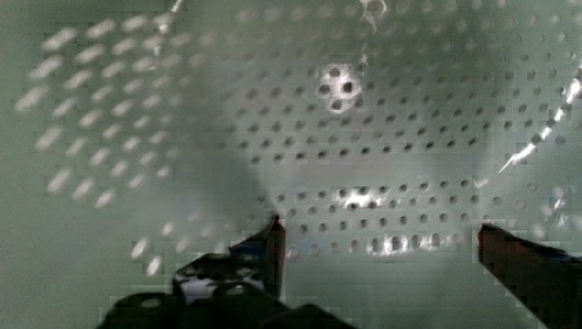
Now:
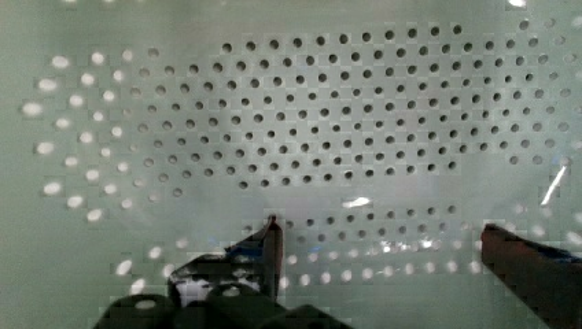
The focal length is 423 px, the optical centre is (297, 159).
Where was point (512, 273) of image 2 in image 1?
on the gripper
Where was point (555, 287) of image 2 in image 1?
on the gripper
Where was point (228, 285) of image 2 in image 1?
on the gripper
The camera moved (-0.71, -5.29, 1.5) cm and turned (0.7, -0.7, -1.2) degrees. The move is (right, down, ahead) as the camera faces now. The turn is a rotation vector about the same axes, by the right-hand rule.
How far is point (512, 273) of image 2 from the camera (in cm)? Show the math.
Match in image 1: it moves with the camera, so can't triangulate
Estimated depth ≈ 14.9 cm
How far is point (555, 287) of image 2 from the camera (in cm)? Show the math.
Match in image 1: it moves with the camera, so can't triangulate
Estimated depth ≈ 12.5 cm
